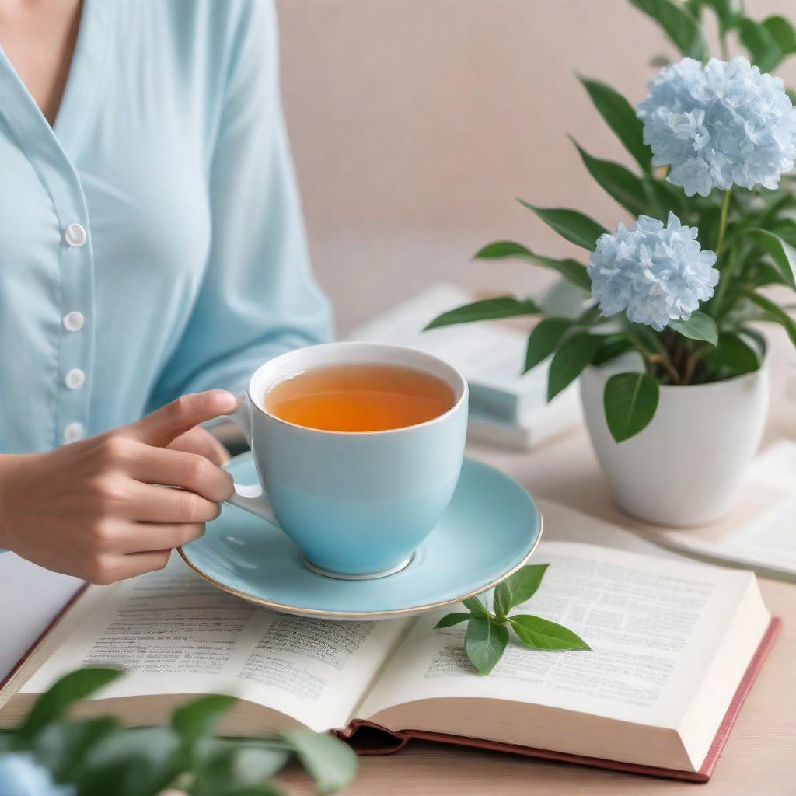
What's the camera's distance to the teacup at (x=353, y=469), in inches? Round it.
26 inches
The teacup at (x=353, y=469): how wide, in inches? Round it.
4 inches
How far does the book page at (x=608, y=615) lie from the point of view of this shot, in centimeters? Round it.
70 centimeters
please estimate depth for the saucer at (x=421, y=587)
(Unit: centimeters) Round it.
69 centimeters
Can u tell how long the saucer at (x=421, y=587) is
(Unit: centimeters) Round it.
16 centimeters
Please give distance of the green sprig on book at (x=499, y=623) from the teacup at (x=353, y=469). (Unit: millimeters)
97 millimeters
